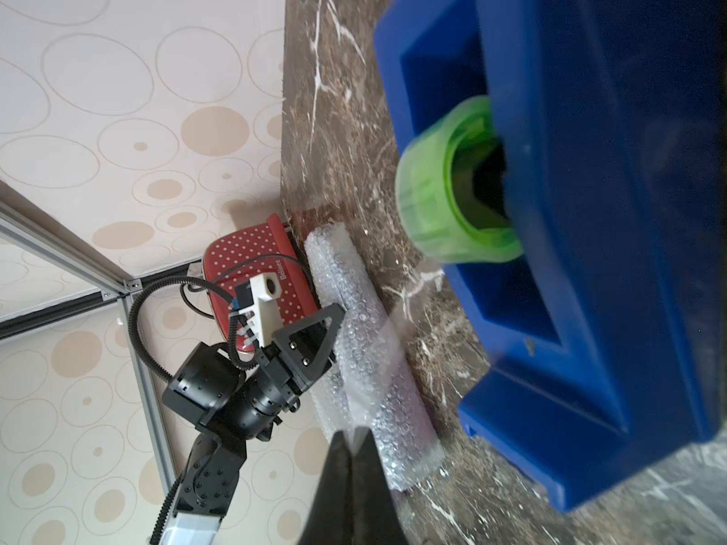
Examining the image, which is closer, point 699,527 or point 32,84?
point 699,527

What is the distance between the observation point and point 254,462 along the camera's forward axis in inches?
30.11

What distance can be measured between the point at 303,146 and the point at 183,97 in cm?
18.6

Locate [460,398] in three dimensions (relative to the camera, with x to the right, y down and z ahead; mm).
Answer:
(78, 95, 252)

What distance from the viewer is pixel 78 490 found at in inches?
26.05

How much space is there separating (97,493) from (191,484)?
0.590m

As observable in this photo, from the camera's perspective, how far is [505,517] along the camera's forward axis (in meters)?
0.247

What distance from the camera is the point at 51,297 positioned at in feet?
2.292

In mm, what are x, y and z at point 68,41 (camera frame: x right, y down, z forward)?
(-310, -227, 307)

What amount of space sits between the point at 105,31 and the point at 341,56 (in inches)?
10.86

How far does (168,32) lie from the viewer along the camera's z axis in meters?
0.340

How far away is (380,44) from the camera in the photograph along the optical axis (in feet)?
0.317

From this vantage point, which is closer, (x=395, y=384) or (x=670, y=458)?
(x=670, y=458)

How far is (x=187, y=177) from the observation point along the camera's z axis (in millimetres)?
555

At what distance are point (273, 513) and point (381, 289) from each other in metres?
0.722

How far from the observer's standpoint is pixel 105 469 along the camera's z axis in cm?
68.3

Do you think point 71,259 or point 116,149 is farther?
point 71,259
